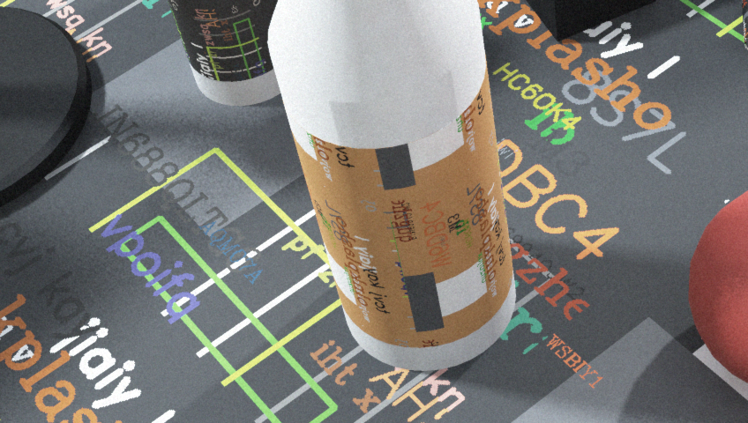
(1) Camera-wise, pixel (481, 98) or pixel (544, 12), which is closer?
Solution: pixel (481, 98)
(2) Am I right that pixel (500, 292) is closer to the camera than pixel (418, 91), or not? Write 1 for yes and 0 for no.
Solution: 0
(3) Would you say pixel (382, 224) or pixel (34, 25) is farther from the camera?
Solution: pixel (34, 25)
(4) Checking: how far is pixel (238, 162) from my camera right now, in cm? Just the number.
Solution: 60.8
(5) Based on this photo, what's the distance between pixel (34, 25) and pixel (500, 292), in cm? Just the number.
Solution: 26.9
